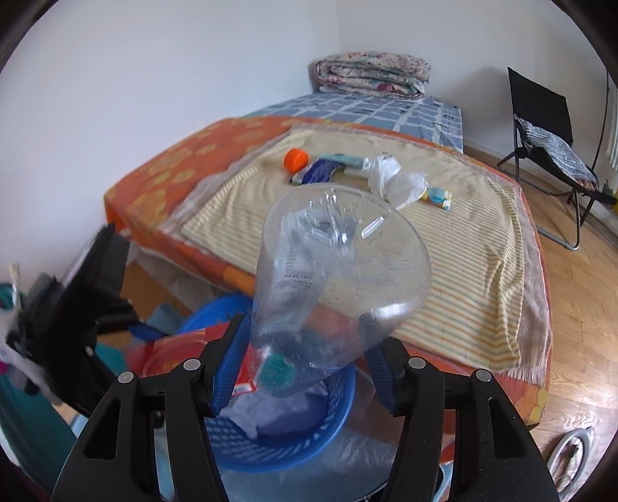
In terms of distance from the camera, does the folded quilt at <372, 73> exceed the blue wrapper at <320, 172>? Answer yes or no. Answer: Yes.
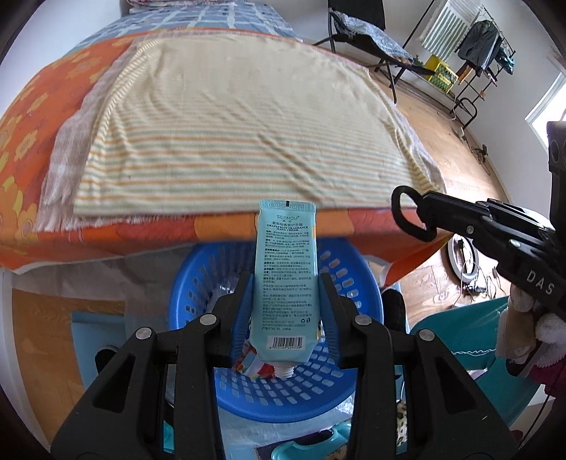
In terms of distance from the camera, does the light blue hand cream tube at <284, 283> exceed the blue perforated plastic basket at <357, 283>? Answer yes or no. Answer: No.
